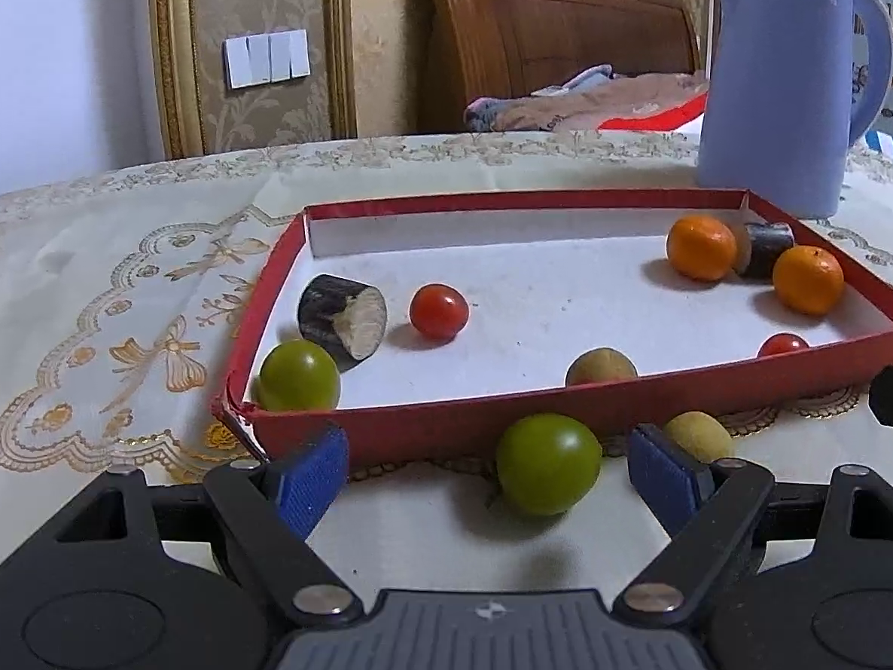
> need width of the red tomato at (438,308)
0.027 metres
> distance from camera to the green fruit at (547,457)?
0.167 metres
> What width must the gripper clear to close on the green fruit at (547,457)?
0.033 metres
